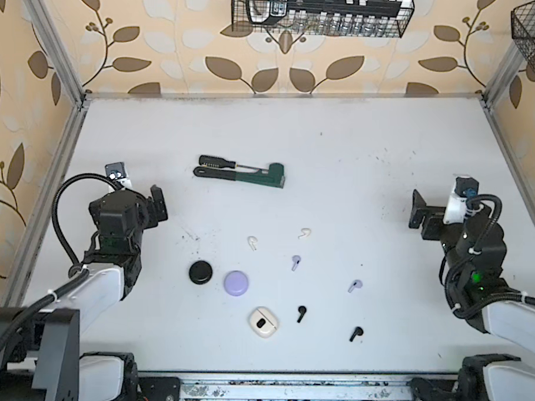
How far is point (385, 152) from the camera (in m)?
1.104
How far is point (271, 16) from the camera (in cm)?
88.4
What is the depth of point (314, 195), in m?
1.030
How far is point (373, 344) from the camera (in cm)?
81.9
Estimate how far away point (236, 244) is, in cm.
94.4
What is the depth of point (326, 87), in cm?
123.8
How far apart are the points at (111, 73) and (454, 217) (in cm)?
93.5
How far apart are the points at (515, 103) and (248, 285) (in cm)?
86.6
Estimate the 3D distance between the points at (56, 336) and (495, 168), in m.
1.033
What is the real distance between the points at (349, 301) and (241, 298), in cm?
21.9
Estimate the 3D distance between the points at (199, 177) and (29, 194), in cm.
38.2
